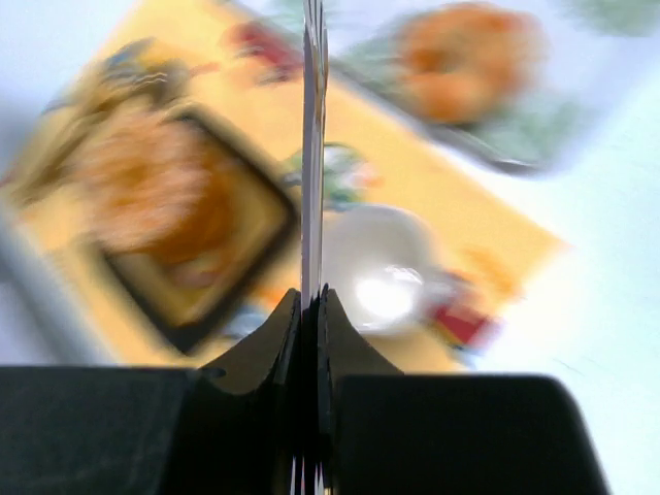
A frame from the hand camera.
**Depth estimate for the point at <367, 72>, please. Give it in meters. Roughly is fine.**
0.40 m

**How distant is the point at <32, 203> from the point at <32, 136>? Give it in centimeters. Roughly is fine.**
9 cm

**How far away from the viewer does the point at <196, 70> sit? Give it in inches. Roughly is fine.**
18 in

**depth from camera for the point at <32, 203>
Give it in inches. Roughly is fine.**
19 in

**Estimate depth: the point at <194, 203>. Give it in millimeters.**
398 mm

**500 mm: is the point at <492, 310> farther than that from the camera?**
no

